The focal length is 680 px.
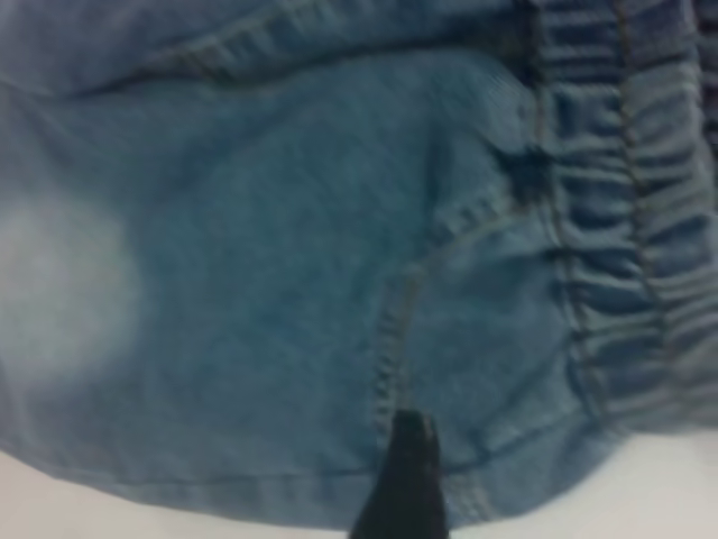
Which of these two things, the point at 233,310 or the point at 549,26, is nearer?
the point at 549,26

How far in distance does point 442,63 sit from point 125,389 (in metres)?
0.238

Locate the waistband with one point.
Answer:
(628, 225)

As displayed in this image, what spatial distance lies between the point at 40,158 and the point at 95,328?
0.101 meters

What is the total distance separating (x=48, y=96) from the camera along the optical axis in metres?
0.363

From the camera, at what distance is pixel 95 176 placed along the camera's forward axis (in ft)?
1.179

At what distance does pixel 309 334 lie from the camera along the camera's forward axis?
28.9cm

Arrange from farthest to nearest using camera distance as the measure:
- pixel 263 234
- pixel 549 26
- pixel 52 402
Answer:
pixel 52 402, pixel 263 234, pixel 549 26

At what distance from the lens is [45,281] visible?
1.318 ft

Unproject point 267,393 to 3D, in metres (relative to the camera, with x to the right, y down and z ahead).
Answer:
(-0.038, 0.053, 0.305)

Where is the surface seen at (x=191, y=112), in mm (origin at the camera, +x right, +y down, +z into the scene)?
(-74, -74, 313)

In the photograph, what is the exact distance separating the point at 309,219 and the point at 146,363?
0.132 metres

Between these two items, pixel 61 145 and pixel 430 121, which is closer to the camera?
pixel 430 121

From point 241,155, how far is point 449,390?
136mm

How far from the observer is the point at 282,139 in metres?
0.284

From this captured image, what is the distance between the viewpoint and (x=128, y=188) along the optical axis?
0.346 meters

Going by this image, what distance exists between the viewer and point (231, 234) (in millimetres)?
308

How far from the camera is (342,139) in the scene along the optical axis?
0.868ft
